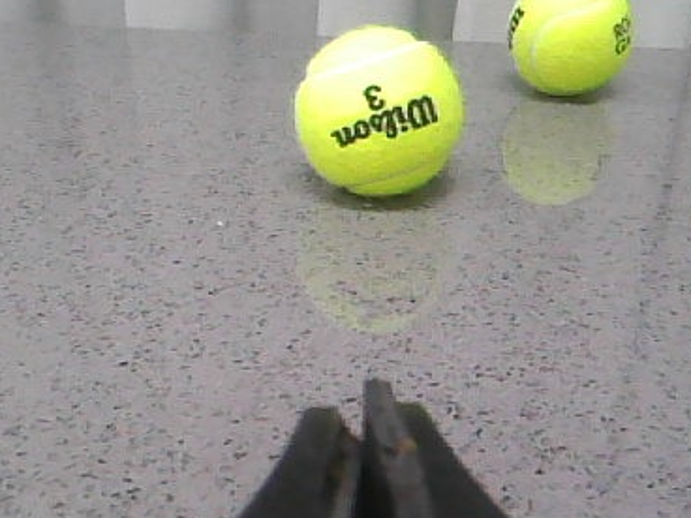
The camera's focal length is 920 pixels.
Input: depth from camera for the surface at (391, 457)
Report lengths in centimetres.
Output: 10.3 cm.
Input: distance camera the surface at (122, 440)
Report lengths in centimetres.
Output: 23.7 cm.
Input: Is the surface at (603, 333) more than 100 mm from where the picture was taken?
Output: Yes.
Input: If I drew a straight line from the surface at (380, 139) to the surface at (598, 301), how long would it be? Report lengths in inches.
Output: 4.0 in.
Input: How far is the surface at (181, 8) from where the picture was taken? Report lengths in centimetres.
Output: 63.2 cm.
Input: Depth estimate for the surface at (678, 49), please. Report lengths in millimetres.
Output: 603 mm.
